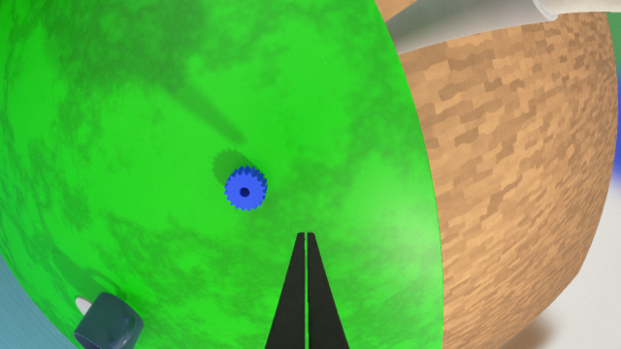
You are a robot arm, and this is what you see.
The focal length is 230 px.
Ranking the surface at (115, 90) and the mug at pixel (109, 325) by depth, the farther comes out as the mug at pixel (109, 325).
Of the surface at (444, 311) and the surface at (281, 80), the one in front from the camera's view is the surface at (281, 80).
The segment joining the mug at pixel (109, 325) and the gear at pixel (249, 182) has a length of 26 cm.
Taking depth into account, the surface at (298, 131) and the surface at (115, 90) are 15 cm apart.
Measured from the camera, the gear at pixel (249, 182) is 14 cm away.
